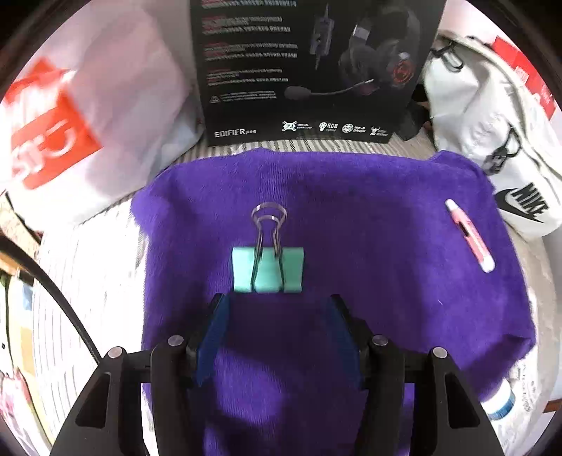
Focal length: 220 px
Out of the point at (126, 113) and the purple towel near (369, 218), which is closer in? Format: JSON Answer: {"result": "point at (126, 113)"}
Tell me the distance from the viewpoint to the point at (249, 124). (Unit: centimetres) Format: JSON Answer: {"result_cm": 17.8}
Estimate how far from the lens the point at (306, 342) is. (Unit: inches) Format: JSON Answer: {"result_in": 4.7}
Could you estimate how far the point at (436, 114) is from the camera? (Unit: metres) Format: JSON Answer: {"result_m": 0.189}
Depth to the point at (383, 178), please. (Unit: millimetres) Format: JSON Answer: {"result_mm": 159}
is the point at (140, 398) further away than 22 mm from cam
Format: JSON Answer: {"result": true}
